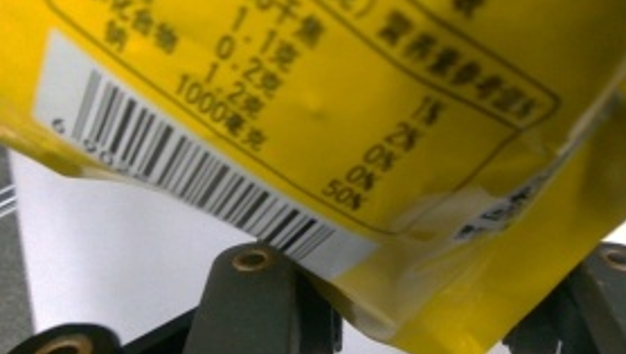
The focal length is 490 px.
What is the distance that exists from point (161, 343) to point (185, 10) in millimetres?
47

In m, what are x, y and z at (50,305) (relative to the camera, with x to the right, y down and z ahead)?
(-0.086, 0.042, 0.174)

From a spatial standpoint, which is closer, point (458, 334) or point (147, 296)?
point (458, 334)

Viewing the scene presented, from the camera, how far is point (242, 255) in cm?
7.7

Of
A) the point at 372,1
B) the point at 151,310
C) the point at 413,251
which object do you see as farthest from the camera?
the point at 151,310

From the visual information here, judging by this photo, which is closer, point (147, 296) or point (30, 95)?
point (30, 95)

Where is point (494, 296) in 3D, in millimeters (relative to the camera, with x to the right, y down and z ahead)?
(26, 17, 68)

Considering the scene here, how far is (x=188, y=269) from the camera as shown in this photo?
169 mm

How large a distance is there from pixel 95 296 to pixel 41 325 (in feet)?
0.060

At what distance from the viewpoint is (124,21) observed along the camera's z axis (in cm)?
4.3

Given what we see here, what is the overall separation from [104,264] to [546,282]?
6.09 inches

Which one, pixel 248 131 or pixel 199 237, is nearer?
pixel 248 131

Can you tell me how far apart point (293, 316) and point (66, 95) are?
3.7cm

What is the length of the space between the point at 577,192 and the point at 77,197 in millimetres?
190

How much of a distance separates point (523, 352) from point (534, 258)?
1.06 inches

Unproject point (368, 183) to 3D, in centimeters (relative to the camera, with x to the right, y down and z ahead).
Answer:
(0.6, 0.1, 5.1)

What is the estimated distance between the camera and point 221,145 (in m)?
0.050

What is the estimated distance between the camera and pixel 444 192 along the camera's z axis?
0.051 m

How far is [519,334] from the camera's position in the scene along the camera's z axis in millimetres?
78

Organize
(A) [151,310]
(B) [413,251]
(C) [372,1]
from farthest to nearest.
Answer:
(A) [151,310] > (B) [413,251] > (C) [372,1]

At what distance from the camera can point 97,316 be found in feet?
0.549

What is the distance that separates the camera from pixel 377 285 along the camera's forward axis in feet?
0.214

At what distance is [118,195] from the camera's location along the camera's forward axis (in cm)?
19.6
